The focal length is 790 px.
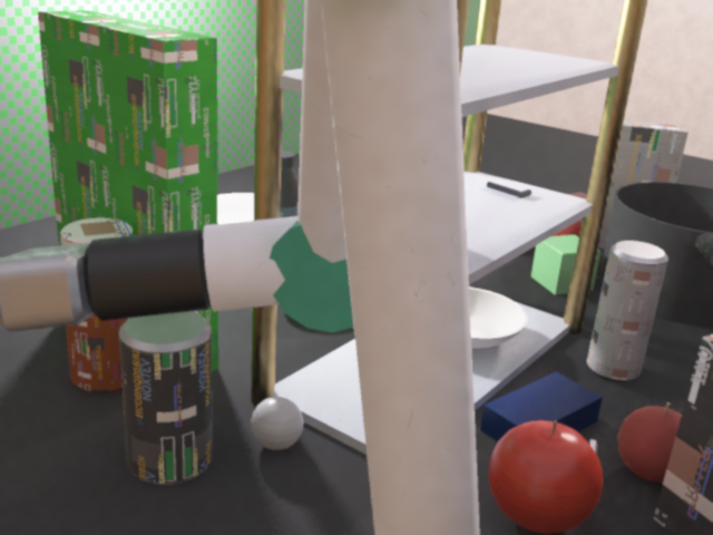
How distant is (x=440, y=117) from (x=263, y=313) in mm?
425

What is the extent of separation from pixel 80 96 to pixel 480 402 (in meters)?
0.46

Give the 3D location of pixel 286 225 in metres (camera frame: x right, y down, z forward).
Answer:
(-0.036, -0.022, 0.409)

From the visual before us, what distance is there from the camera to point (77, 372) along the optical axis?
69.9 centimetres

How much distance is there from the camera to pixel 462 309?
0.977 feet

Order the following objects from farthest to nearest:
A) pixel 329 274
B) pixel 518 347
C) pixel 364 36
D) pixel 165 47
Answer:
1. pixel 518 347
2. pixel 165 47
3. pixel 329 274
4. pixel 364 36

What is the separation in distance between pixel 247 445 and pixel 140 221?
21.5cm

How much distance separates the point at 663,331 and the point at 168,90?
0.61 meters

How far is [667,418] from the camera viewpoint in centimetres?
62.6

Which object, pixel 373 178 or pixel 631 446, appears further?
pixel 631 446

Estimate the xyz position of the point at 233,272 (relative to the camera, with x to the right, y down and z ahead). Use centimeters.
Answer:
(-6.2, 0.3, 39.9)

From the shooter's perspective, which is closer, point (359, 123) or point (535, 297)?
point (359, 123)

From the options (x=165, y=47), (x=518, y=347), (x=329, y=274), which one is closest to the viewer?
(x=329, y=274)

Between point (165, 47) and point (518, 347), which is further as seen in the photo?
point (518, 347)

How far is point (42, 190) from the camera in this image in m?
1.08

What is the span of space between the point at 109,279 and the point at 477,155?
0.58m

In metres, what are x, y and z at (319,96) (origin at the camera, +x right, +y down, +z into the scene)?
(-0.015, -0.067, 0.310)

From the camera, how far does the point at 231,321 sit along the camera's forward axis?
85.1 centimetres

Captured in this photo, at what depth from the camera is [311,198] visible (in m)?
0.36

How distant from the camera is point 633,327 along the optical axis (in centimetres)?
75.7

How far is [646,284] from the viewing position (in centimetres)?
74.0

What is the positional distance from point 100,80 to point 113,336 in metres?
0.22

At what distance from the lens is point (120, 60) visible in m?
0.65
